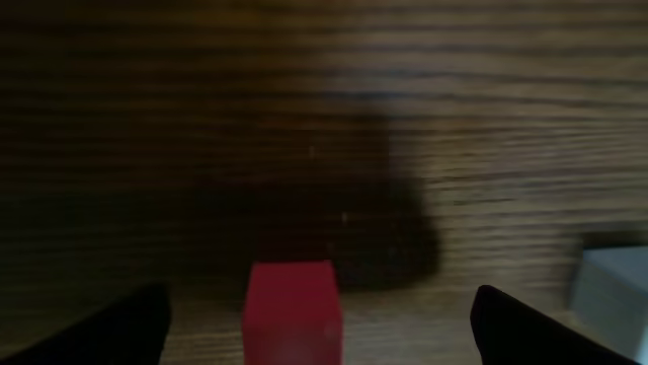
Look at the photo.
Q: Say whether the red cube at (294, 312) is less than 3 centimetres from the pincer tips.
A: Yes
